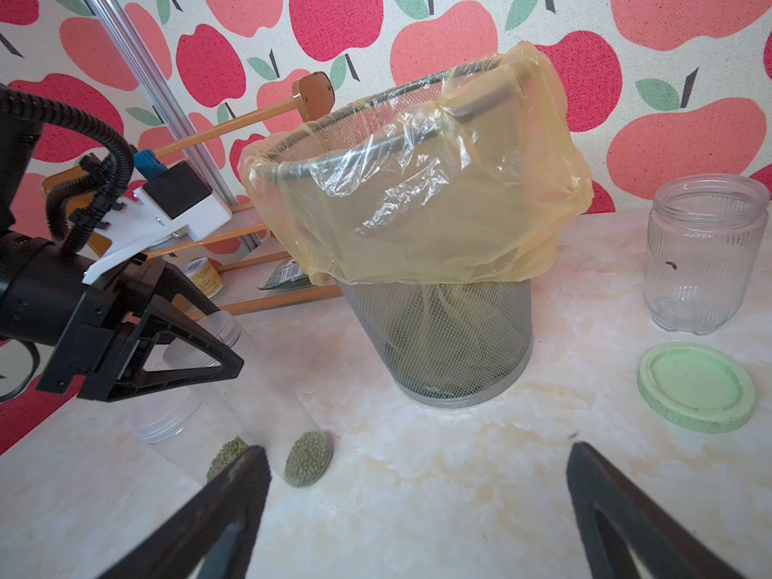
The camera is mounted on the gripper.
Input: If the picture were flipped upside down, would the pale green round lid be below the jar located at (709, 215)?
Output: No.
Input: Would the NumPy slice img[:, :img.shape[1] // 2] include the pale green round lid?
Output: No.
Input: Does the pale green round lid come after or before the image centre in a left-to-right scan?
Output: After.
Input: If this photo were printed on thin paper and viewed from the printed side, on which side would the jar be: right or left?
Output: Right.
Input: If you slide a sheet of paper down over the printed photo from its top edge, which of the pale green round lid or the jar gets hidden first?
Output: The jar.
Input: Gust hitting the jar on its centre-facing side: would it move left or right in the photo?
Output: Right.
